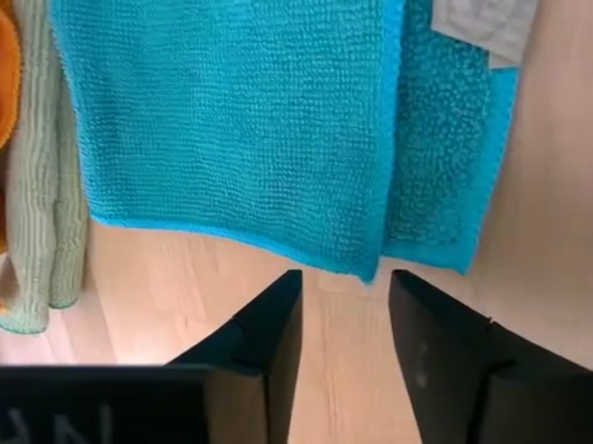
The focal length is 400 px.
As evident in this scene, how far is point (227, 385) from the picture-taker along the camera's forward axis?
46 millimetres

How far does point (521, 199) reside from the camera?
0.095 metres

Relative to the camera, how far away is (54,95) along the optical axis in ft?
0.526

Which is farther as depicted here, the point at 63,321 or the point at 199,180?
the point at 63,321

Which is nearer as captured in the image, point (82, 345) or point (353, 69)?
point (353, 69)

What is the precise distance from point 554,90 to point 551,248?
0.122 feet

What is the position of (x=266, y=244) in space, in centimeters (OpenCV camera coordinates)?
(-1.0, 0.8, 13.5)

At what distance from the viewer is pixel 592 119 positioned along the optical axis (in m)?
0.083

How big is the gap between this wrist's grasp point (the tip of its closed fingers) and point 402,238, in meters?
0.023

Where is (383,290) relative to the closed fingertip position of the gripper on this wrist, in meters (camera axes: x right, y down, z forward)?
(0.014, 0.001, 0.015)

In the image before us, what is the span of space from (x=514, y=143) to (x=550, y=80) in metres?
0.015

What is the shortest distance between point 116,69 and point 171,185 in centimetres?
4.3

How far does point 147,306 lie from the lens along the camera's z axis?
0.200 metres

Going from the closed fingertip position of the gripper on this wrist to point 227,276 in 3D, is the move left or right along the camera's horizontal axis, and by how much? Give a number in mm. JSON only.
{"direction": "left", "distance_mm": 41}

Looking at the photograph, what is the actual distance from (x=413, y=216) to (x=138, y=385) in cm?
8.9

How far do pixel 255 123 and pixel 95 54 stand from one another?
62mm

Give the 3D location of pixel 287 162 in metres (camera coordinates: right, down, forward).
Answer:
(-0.003, -0.018, 0.122)

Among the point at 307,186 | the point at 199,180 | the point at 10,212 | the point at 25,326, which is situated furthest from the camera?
the point at 25,326

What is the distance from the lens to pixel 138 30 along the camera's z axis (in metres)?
0.131

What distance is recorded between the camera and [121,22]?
13.2cm

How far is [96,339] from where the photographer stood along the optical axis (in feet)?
0.788

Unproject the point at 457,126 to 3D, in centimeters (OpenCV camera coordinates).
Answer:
(4.0, -2.3, 9.7)

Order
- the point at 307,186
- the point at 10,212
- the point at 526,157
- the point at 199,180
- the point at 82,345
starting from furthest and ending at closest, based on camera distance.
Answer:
the point at 82,345 → the point at 10,212 → the point at 199,180 → the point at 307,186 → the point at 526,157

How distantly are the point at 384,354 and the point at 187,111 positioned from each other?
0.105 m

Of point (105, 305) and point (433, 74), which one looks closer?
point (433, 74)

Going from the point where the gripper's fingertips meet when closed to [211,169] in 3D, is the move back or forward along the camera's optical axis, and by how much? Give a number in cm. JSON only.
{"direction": "forward", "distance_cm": 2.9}

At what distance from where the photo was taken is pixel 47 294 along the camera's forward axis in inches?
8.09
